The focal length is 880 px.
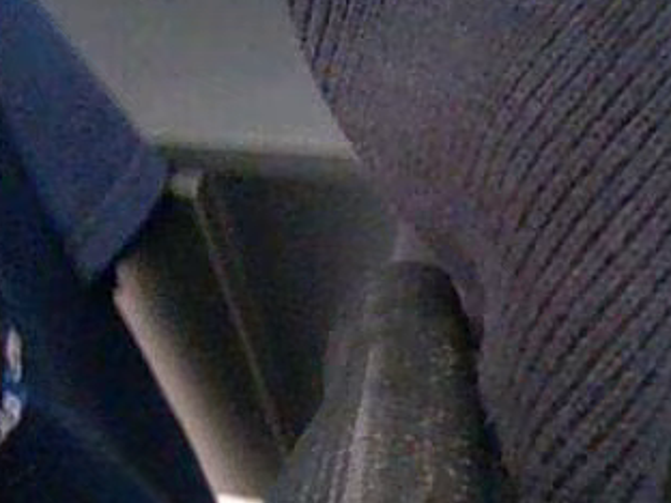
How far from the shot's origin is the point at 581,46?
59mm

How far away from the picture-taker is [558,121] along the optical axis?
5.9cm

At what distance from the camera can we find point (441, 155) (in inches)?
2.74

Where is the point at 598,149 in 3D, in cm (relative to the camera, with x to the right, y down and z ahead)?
(1.8, -0.7, 5.7)

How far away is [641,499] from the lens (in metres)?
0.055

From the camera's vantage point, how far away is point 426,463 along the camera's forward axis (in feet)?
0.189

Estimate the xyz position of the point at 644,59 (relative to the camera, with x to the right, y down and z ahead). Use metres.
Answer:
(0.021, -0.013, 0.057)

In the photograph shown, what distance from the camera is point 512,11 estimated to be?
0.207ft

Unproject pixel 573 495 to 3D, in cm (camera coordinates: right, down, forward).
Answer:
(1.6, 1.6, 5.6)

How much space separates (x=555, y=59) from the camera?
60 mm

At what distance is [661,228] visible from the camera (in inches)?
2.18

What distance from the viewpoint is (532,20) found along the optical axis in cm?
6.2
